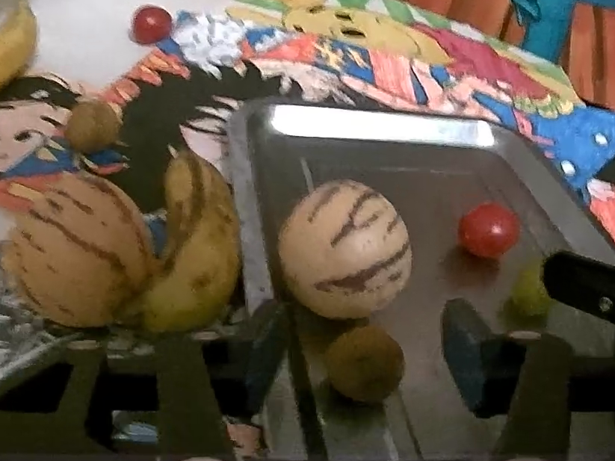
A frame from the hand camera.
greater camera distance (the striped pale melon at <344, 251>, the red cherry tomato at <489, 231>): the red cherry tomato
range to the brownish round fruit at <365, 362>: 18.1 cm
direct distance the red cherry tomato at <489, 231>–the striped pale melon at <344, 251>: 9.9 cm
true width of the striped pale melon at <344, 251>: 5.0 cm
